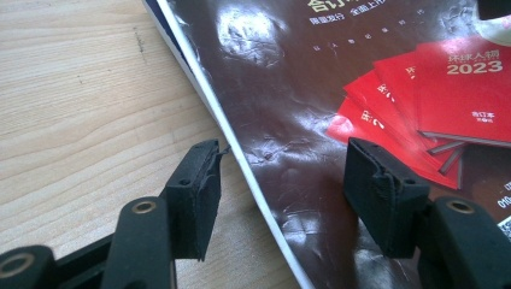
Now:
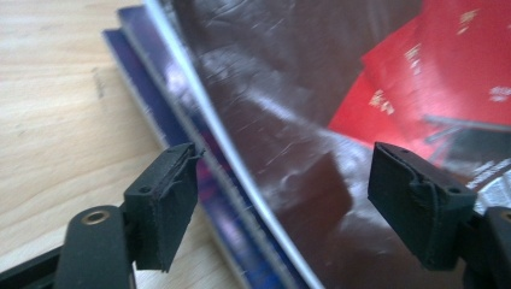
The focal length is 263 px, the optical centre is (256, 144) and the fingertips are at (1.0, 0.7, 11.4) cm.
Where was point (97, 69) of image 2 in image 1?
[136, 28]
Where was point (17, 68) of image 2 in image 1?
[72, 30]
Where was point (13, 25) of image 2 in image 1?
out of view
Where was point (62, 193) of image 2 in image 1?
[115, 128]
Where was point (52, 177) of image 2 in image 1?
[107, 116]
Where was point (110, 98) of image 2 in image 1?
[148, 52]
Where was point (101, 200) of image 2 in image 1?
[146, 136]
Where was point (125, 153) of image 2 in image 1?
[164, 97]
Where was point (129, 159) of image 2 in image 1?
[167, 102]
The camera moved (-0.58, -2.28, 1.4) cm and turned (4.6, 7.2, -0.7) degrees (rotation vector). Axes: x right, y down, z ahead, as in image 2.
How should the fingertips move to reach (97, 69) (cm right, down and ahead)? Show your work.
In image 1: (136, 28)
Lens distortion: small
Without the rotation = (136, 28) rotated by (-4.6, -7.2, 0.7) degrees = (100, 44)
Shift in y = 44 − 69 = -25 px
Pixels from centre = 44 − 144 = -100 px
Depth = (focal length × move down − pixels from centre × move ahead) / shift = (263 × (-2.28) − (-100) × 1.4) / (-25) = (-599.64 − (-140)) / (-25) = -459.64 / (-25) = 18.4 cm
Right of the camera ≈ -11.3 cm
Down from the camera ≈ -5.4 cm
Offset = (right, down, depth) − fingertips = (-11.3, -5.4, 18.4) − (1.0, 0.7, 11.4) = (-12.3, -6.1, 7.0) cm
Would closing now pinch that exact spot? no
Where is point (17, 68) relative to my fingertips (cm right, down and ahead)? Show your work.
In image 1: (72, 30)
Lens distortion: small
Without the rotation = (72, 30) rotated by (-4.6, -7.2, 0.7) degrees = (27, 42)
Shift in y = 42 − 68 = -26 px
Pixels from centre = 42 − 144 = -102 px
Depth = (focal length × move down − pixels from centre × move ahead) / shift = (263 × (-2.28) − (-102) × 1.4) / (-26) = (-599.64 − (-142.8)) / (-26) = -456.84 / (-26) = 17.6 cm
Right of the camera ≈ -16.2 cm
Down from the camera ≈ -5.2 cm
Offset = (right, down, depth) − fingertips = (-16.2, -5.2, 17.6) − (1.0, 0.7, 11.4) = (-17.2, -5.9, 6.2) cm
Would closing now pinch that exact spot? no
